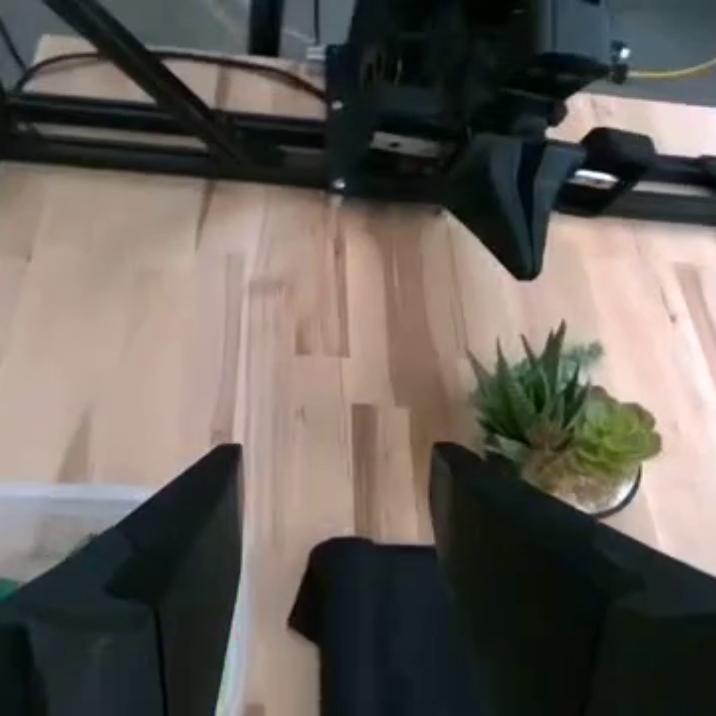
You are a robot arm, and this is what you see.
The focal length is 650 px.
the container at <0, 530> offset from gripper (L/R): left: 17.6cm
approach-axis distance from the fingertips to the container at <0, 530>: 21.8cm
